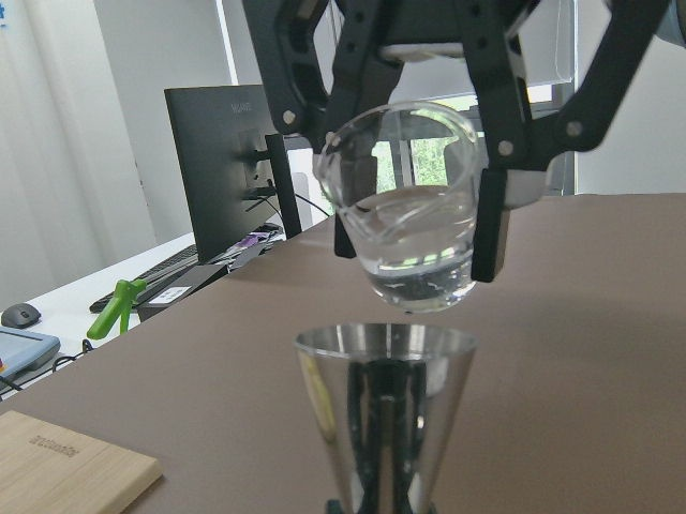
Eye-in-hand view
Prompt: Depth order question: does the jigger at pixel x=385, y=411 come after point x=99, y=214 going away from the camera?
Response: No

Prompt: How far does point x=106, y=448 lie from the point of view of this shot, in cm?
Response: Looks like 46.3cm.

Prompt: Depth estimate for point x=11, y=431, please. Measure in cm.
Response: About 51.1cm from the camera.

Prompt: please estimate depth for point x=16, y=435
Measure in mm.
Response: The camera is 504mm from point x=16, y=435.

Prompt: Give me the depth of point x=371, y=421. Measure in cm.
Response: Estimated at 11.2cm.

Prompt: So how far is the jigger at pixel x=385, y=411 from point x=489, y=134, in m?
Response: About 0.095m.

